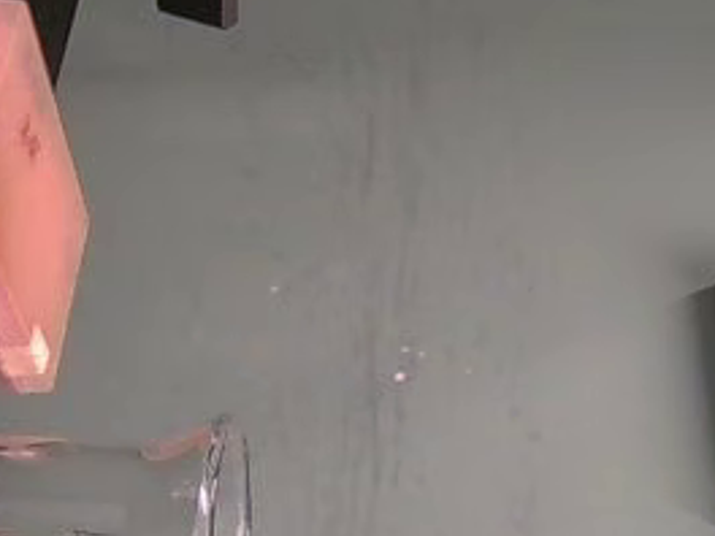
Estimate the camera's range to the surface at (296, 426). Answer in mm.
approximately 846 mm
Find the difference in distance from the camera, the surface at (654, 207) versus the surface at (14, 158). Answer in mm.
approximately 632 mm
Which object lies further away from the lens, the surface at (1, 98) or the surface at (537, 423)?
the surface at (537, 423)
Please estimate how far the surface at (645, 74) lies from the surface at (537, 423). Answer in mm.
approximately 414 mm
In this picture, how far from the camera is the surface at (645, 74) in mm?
approximately 1072 mm
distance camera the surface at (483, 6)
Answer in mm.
approximately 1118 mm
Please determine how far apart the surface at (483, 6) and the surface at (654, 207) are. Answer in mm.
approximately 293 mm
